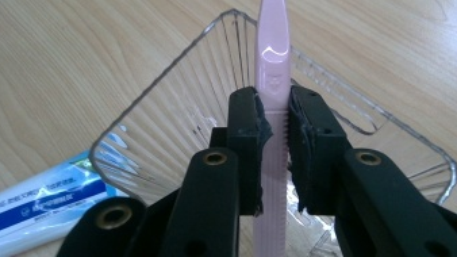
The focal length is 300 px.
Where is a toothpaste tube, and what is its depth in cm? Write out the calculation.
Position in the image: (27, 215)
Edges: (23, 183), (50, 239)
Size in pixels = √((50 − 23)² + (239 − 183)²) = 62 px
True size ≈ 4.2 cm
Distance = focal length × true size ÷ size in pixels = 300 × 4.2 ÷ 62 = 20.3 cm
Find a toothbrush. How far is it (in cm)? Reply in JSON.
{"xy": [272, 46], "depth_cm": 9.5}
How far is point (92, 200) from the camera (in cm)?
19.9
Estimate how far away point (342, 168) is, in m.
0.072
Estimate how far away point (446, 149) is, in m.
0.214
